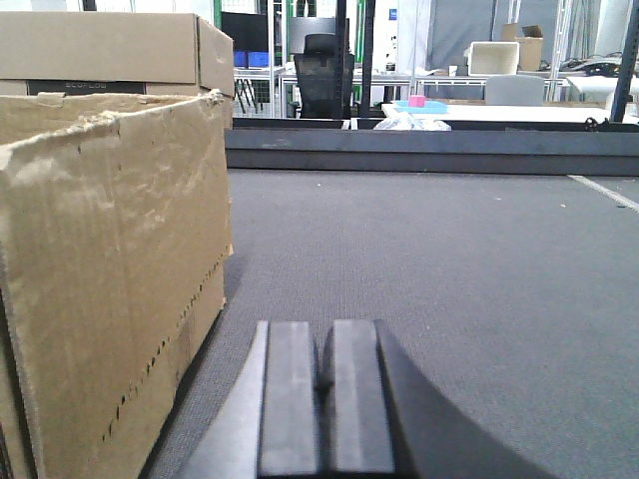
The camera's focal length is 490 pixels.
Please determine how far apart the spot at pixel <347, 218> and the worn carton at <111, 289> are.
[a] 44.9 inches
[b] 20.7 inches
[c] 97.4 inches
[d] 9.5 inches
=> b
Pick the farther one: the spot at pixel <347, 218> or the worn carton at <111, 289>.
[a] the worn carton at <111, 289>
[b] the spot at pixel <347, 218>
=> b
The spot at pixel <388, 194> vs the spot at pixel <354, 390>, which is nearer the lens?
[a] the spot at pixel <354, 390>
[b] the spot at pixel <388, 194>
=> a
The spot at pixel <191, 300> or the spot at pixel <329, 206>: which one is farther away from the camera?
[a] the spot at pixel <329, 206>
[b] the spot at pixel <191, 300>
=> a
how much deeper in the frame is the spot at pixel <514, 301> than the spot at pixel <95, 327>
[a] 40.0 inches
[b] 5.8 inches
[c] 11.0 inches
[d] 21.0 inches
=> c
